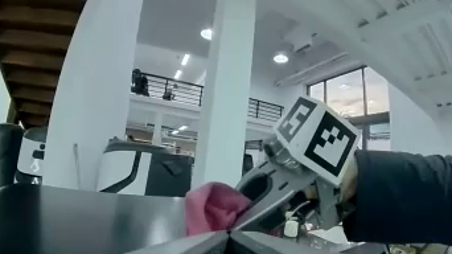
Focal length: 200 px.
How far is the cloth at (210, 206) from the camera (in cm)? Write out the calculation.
Actual size ≈ 7.4 cm
Edges: (184, 211), (250, 201)
Apparent size = sqrt((250 - 184)^2 + (211 - 201)^2) = 67 px
Distance from the camera = focal length * actual size / apparent size = 200 * 7.4 / 67 = 22.1 cm
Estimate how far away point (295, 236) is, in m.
1.206
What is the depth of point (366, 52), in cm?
194.5
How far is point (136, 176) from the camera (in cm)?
132.0
